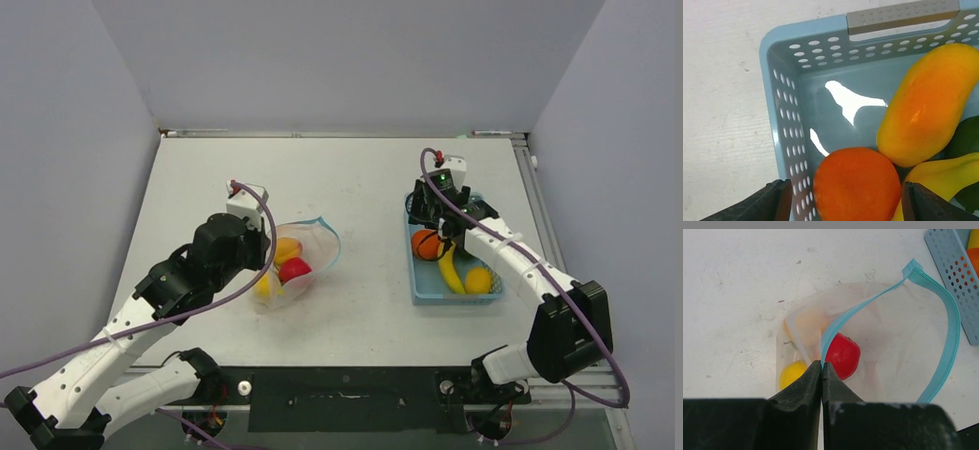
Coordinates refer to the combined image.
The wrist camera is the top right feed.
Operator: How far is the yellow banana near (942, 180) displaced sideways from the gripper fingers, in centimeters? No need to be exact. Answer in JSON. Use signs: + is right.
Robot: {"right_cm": 7}
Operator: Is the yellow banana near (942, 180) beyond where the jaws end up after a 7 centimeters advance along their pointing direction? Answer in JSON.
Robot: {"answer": false}
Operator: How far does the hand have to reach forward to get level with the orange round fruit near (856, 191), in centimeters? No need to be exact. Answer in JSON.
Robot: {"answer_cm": 3}
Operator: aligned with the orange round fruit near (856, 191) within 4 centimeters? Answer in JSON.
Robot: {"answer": false}
